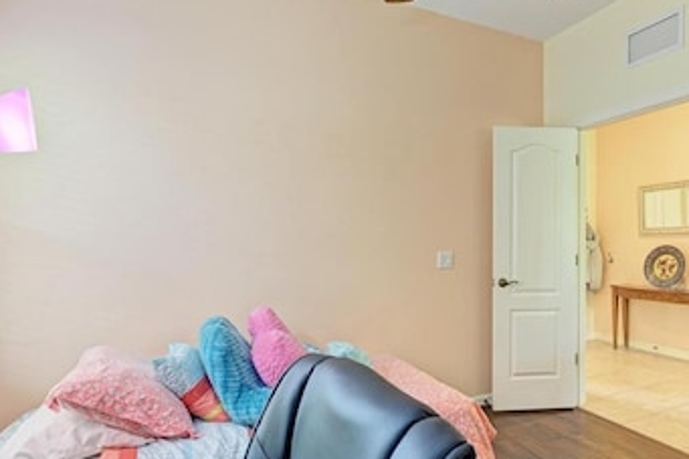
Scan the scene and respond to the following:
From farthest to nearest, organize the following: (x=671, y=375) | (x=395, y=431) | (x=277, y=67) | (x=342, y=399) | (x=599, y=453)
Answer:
(x=671, y=375) → (x=277, y=67) → (x=599, y=453) → (x=342, y=399) → (x=395, y=431)

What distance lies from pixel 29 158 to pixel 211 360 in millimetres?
1456

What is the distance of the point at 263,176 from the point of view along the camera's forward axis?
3.22 meters

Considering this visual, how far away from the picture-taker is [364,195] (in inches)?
135

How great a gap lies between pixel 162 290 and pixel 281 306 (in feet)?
2.18

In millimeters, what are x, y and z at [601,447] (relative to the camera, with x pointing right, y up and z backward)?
(1565, -1327, -2819)

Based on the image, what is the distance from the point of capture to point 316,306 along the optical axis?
10.8ft

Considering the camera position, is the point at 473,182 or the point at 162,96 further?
the point at 473,182

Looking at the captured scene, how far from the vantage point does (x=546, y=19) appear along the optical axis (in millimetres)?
3478

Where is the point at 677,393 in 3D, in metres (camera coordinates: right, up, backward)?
(2.72, -1.34, -3.69)

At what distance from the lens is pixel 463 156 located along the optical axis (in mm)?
3663

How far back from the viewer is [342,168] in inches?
133

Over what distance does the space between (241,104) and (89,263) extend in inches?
47.1

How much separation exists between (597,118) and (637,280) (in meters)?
2.93

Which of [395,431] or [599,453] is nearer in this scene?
[395,431]

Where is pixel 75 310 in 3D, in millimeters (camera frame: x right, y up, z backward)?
(-1336, -421, -2887)

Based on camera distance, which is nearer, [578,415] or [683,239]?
[578,415]

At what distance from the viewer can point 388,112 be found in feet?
11.5

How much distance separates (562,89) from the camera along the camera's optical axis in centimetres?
369

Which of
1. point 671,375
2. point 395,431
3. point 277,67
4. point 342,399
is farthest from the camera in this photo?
point 671,375

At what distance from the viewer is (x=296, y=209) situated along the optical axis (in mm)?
3288

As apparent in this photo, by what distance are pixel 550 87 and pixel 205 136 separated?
8.47 ft

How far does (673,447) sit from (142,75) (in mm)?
3732
